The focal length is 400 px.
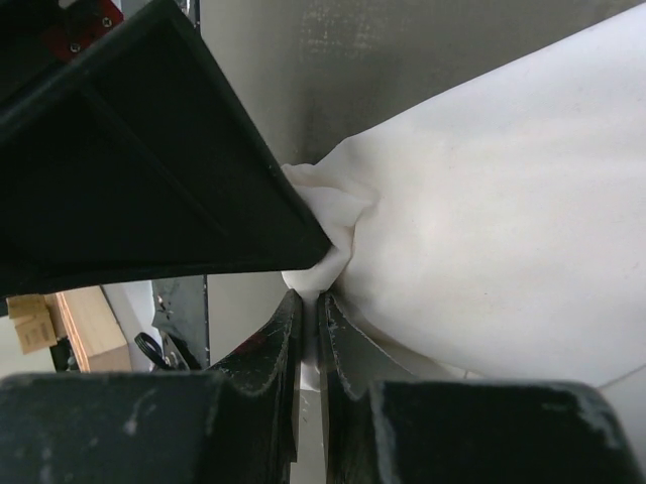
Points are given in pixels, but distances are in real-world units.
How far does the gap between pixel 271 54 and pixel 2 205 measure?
4.32 inches

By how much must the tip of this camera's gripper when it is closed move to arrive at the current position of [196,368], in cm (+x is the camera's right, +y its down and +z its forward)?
(-9.8, 7.9, 16.6)

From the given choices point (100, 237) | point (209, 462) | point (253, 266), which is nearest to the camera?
point (209, 462)

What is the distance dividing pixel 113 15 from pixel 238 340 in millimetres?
186

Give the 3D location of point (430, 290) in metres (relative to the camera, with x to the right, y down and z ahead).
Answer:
(0.030, 0.013, 0.111)

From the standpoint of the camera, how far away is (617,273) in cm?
7.6

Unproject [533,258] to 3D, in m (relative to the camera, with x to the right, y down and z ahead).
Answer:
(0.047, 0.003, 0.088)

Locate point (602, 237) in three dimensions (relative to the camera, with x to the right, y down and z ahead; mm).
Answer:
(55, -2, 77)

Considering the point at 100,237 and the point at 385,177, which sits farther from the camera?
the point at 385,177

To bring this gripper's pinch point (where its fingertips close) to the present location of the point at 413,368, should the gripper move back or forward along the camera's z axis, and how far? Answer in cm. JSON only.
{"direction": "back", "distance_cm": 2.4}

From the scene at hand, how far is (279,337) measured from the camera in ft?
0.317

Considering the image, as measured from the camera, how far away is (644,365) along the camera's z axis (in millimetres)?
76

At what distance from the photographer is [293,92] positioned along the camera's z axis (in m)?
0.148

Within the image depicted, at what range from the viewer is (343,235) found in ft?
0.424

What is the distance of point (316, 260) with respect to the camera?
12.8 cm

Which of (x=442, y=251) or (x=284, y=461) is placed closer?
(x=284, y=461)

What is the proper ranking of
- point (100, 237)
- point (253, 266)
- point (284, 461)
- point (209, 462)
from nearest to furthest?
point (209, 462)
point (284, 461)
point (100, 237)
point (253, 266)

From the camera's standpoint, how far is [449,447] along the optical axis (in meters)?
0.030

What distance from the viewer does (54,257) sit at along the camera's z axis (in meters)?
0.089

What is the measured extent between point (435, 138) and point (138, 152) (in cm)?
7.2

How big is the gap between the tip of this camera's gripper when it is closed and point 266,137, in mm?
72

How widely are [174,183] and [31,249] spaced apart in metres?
0.033

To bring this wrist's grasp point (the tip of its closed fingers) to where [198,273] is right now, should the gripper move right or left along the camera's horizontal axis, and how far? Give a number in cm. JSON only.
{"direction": "left", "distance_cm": 3.0}

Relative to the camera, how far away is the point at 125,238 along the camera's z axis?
95 mm

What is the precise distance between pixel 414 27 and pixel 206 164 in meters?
0.064

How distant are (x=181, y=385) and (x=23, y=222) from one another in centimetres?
7.3

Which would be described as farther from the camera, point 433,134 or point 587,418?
point 433,134
